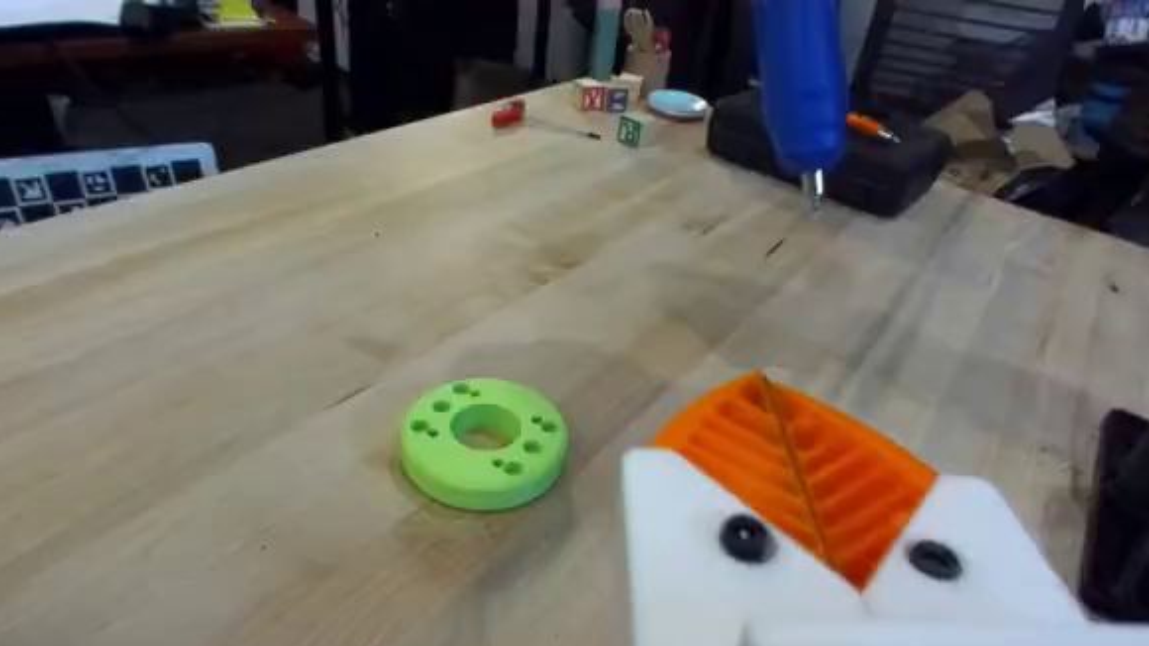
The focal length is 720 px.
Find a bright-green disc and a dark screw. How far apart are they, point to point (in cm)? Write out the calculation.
Bright-green disc: at (484, 438), depth ≈ 40.3 cm
Dark screw: at (743, 534), depth ≈ 11.2 cm
Difference in the image plane ≈ 8.3 cm
Depth difference = 40.3 - 11.2 = 29.1 cm
Total distance = √(difference in the image plane² + depth difference²) = √(8.3² + 29.1²) = 30.3 cm
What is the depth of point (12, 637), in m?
0.283
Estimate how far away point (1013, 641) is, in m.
0.086
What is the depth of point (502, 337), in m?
0.490
